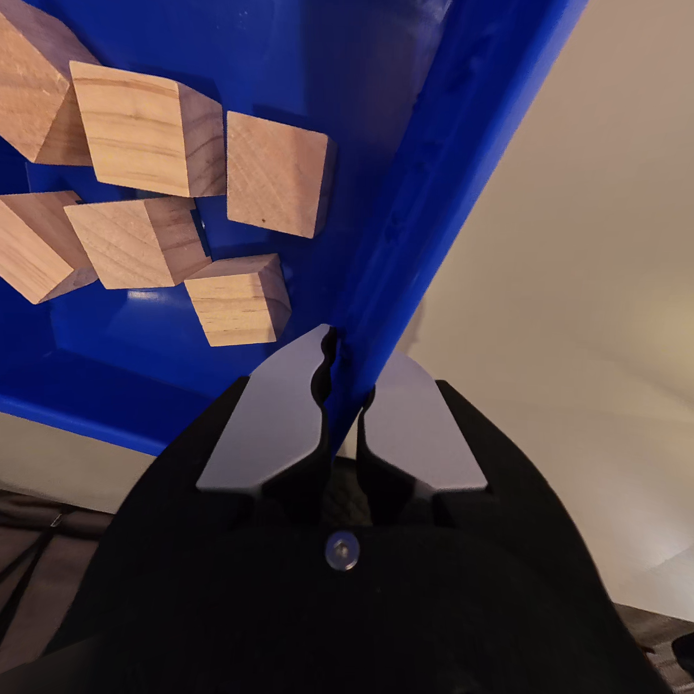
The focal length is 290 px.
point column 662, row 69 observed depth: 0.12 m
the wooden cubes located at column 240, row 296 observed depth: 0.15 m
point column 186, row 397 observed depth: 0.22 m
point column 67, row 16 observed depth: 0.13 m
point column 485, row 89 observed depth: 0.07 m
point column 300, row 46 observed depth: 0.12 m
